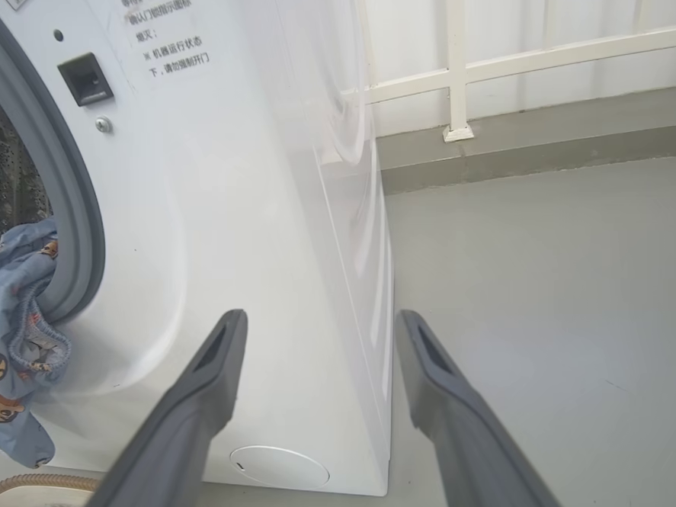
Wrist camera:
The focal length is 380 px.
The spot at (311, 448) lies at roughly 32cm from the camera.
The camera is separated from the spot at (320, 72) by 25cm.
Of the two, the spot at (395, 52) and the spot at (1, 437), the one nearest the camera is the spot at (1, 437).
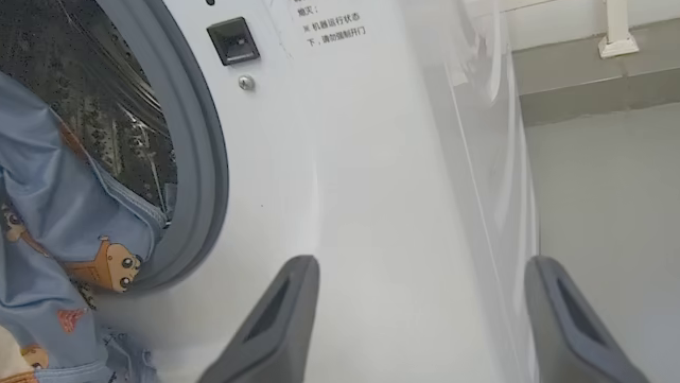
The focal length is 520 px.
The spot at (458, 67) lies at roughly 30cm from the camera.
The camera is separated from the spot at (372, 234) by 29cm.
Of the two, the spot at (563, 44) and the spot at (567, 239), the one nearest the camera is the spot at (567, 239).
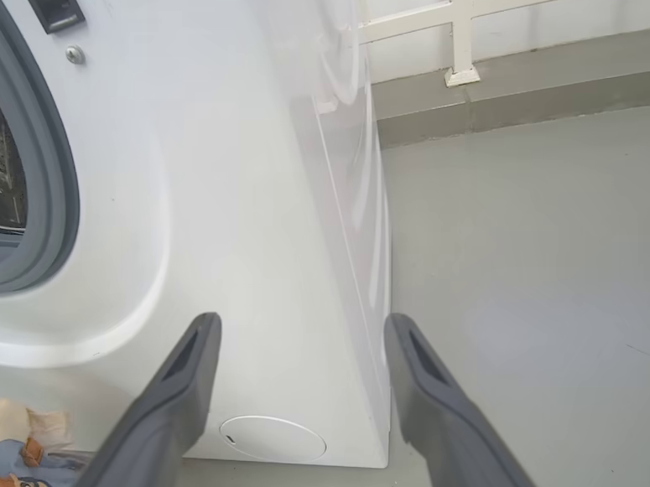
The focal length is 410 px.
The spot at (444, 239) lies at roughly 68cm from the camera.
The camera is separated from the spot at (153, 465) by 6cm.
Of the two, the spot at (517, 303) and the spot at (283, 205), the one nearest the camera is the spot at (283, 205).
